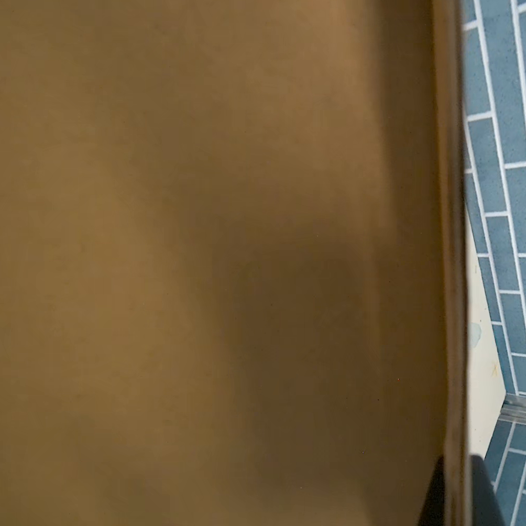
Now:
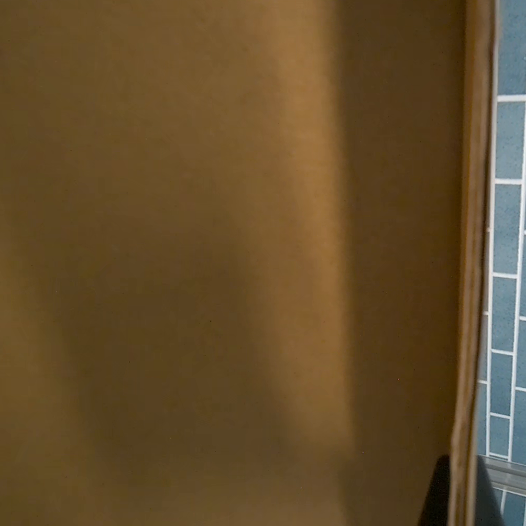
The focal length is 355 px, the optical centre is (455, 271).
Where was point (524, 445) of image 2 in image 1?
out of view
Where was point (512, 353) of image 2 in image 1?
out of view
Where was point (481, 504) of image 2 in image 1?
on the gripper
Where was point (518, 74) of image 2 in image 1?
out of view
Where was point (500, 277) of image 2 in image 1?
out of view
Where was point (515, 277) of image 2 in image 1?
out of view
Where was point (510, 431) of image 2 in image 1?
out of view
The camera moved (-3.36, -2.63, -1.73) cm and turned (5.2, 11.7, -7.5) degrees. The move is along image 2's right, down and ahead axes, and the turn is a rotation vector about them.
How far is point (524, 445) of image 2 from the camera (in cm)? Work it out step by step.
Match in image 1: out of view, so can't triangulate
Estimated depth ≈ 63.3 cm
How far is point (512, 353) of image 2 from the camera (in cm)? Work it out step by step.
Match in image 1: out of view, so can't triangulate
Estimated depth ≈ 56.5 cm
